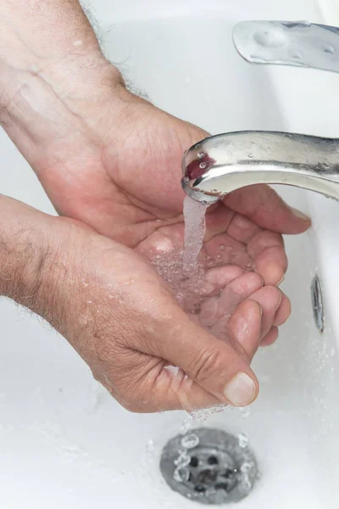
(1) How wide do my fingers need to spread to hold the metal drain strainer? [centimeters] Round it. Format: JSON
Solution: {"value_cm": 6}
